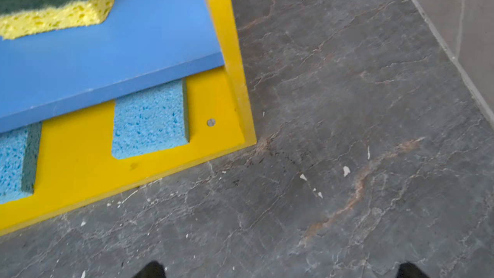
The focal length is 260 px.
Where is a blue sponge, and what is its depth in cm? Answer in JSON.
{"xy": [150, 122], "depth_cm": 27.7}
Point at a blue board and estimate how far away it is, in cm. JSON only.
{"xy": [0, 84], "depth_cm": 15.6}
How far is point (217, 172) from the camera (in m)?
0.28
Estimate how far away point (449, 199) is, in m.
0.27
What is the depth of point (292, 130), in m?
0.30
